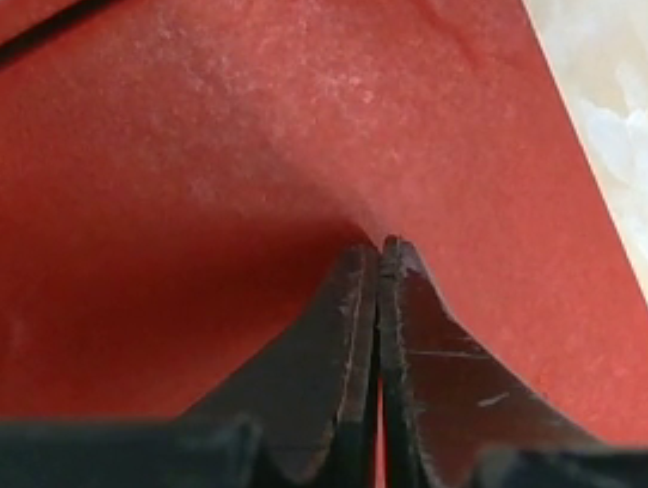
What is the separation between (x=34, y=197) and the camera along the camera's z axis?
0.429 feet

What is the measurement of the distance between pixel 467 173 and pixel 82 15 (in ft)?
0.223

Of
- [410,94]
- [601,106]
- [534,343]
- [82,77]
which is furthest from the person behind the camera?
[601,106]

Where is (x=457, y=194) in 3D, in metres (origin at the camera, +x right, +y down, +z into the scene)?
(0.023, -0.008, 0.158)

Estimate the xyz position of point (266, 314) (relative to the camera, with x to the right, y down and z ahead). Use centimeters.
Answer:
(-0.9, 1.1, 14.8)

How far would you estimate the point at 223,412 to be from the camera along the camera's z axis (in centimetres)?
8.5

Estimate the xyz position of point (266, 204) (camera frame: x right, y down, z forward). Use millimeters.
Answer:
(-9, -6, 145)

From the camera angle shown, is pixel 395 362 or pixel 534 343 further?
pixel 534 343

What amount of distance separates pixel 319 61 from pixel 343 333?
5.5 centimetres

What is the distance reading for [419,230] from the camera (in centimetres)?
15.7

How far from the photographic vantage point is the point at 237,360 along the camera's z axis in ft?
0.486

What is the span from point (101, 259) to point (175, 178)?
0.016 meters

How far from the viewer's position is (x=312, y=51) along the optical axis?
0.468ft

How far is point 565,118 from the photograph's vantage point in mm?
164

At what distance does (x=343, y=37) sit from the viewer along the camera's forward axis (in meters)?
0.144

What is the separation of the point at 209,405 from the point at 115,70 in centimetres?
6.1

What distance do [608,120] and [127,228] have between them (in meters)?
0.111

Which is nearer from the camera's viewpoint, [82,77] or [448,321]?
[448,321]

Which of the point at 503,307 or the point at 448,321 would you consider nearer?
the point at 448,321

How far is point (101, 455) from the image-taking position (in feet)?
0.115

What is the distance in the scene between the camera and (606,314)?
0.585ft

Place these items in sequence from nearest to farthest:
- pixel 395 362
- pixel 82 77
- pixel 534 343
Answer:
1. pixel 395 362
2. pixel 82 77
3. pixel 534 343

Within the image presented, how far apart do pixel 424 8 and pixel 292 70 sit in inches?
0.98
